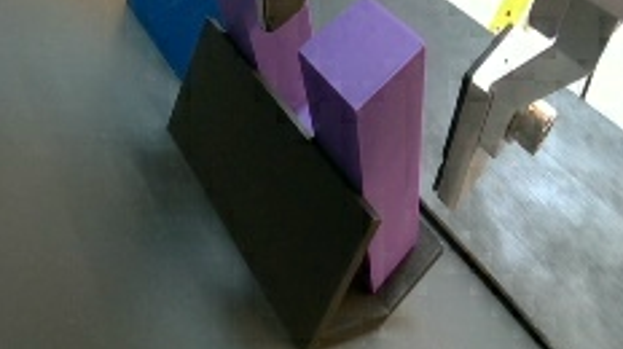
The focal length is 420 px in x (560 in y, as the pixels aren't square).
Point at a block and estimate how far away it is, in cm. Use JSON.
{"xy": [363, 73], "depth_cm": 13.1}
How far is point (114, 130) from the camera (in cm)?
18.7
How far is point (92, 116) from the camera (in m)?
0.18
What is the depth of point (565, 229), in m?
0.36
